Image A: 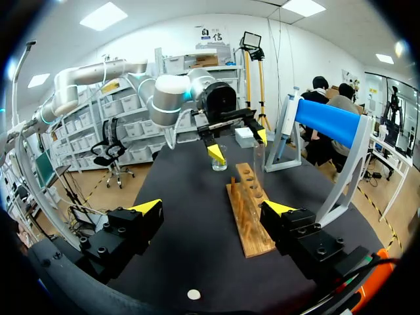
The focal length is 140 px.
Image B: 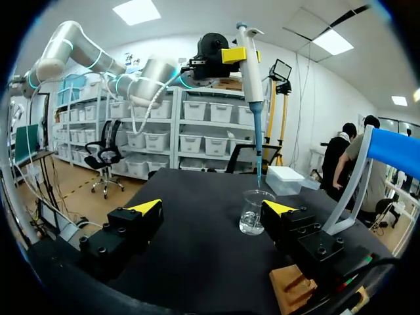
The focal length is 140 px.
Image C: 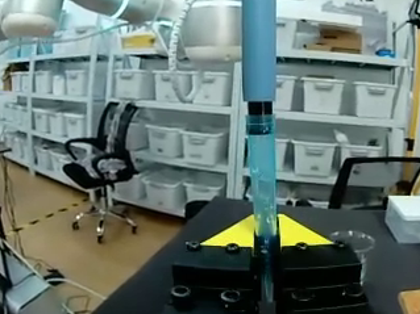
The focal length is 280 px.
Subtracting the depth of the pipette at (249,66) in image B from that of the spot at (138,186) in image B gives 160.2 centimeters.
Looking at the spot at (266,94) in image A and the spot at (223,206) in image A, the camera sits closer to the spot at (223,206) in image A.
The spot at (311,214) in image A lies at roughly 6.3 centimeters from the camera.
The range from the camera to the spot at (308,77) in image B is 194.9 centimeters.
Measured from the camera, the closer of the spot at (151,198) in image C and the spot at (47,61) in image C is the spot at (151,198) in image C.
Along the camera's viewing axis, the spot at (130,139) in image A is 193.8 centimeters out.
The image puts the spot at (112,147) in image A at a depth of 145.9 centimeters.
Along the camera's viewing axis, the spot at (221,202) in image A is 38.1 centimeters out.
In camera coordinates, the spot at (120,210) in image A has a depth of 6.9 centimeters.
